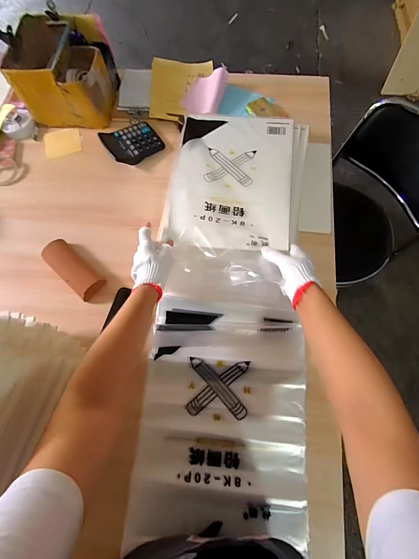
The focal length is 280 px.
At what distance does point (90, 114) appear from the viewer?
0.759m

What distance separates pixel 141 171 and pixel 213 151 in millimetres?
209

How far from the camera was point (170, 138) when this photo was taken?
76.9 centimetres

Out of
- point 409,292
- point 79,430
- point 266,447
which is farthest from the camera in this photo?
point 409,292

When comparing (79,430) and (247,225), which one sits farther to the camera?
(247,225)

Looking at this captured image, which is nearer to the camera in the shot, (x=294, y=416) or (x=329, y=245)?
(x=294, y=416)

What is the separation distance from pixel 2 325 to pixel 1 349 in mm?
102

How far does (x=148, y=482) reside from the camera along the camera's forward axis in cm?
47.4

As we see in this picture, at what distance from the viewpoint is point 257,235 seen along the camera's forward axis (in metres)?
0.576

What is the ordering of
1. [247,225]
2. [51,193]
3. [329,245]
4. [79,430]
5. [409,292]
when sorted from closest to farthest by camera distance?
1. [79,430]
2. [247,225]
3. [329,245]
4. [51,193]
5. [409,292]

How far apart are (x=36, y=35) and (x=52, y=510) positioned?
1.049 meters

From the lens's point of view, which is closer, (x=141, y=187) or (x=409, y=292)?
(x=141, y=187)

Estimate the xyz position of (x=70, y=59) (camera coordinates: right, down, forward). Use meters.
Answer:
(-0.357, -0.564, 0.718)

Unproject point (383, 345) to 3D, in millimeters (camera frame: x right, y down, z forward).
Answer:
(881, 333, 1411)

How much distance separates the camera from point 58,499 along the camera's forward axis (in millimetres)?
233

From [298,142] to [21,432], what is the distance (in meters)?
0.780

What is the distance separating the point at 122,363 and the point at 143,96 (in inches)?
31.96

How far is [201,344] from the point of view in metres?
0.563

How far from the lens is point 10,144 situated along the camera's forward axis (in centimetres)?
79.6

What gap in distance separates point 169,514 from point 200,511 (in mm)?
52

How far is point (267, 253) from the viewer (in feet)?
1.729

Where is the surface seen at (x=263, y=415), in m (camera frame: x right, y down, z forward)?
(0.099, 0.248, 0.510)

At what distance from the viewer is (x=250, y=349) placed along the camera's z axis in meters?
0.548
